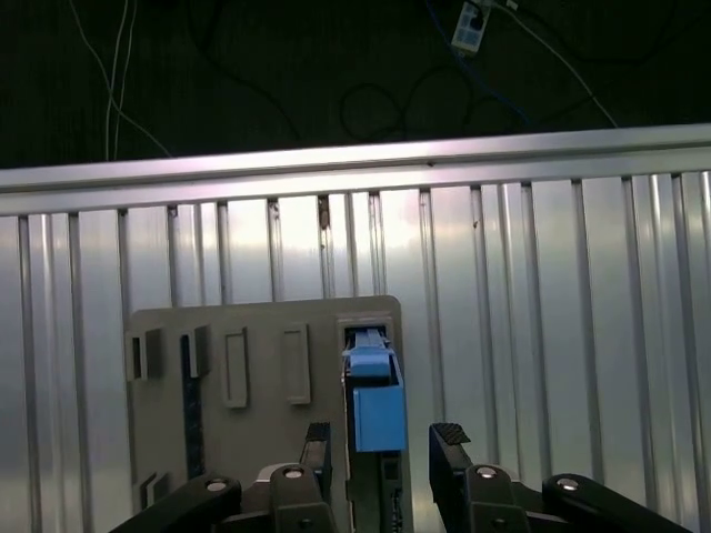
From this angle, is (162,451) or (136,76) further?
(136,76)

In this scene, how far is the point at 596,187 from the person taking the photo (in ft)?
1.134

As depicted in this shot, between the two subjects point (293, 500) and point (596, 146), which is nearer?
point (293, 500)

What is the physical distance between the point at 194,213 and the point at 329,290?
122mm

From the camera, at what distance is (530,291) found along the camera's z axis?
346 mm

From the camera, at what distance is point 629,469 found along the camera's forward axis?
0.338 m

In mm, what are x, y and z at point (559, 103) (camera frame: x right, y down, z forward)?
(561, -456, 1189)

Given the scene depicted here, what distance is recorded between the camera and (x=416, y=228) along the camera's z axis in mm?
346

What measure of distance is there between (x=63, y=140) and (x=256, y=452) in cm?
124.2

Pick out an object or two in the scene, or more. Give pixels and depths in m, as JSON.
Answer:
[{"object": "disk", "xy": [378, 403], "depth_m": 0.183}]

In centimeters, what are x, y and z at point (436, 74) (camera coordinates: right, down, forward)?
(22.5, -53.1, 118.5)

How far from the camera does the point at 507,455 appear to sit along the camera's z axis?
1.113 ft

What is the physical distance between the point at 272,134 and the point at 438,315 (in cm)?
97.6

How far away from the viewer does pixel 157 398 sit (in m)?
0.335

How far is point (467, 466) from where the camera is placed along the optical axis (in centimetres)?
12.3

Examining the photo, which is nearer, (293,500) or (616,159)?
(293,500)

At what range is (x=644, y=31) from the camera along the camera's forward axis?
119.4 cm

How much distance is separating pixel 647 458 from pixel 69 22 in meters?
1.586
